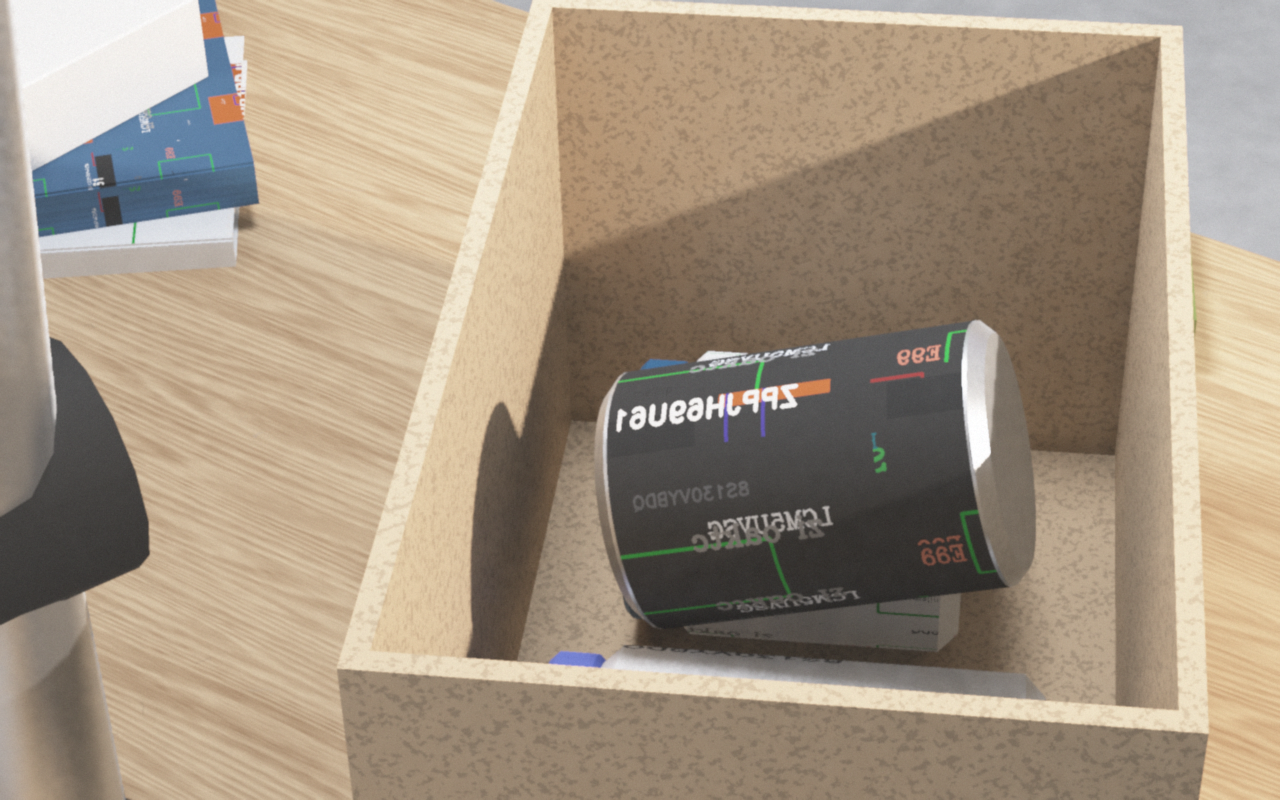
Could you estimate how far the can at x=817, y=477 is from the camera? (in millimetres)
767
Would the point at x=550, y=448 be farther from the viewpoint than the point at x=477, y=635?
Yes.
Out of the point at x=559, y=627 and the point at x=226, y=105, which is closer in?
point at x=559, y=627
